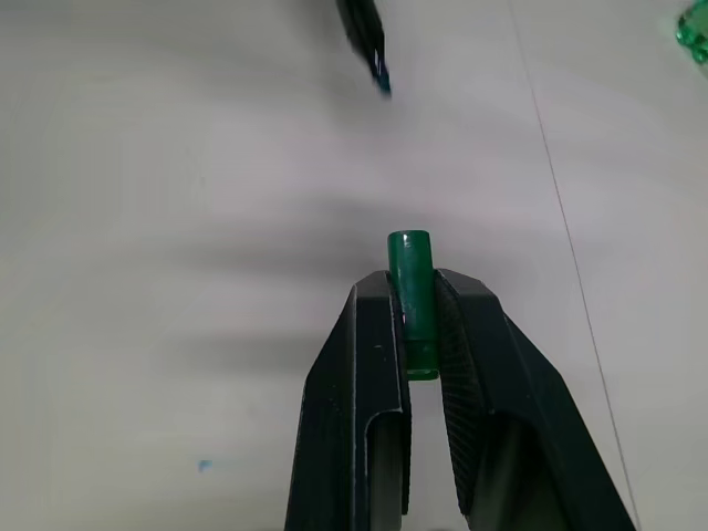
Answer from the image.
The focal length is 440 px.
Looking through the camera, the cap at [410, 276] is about 0.10 metres away.
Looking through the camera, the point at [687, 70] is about 0.45 metres away.
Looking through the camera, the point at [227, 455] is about 0.15 metres away.
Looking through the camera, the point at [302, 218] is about 0.19 metres away.
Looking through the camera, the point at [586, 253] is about 0.27 metres away.
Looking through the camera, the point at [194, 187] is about 0.18 metres away.
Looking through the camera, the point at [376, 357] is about 0.07 metres away.
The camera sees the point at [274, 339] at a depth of 0.17 metres.
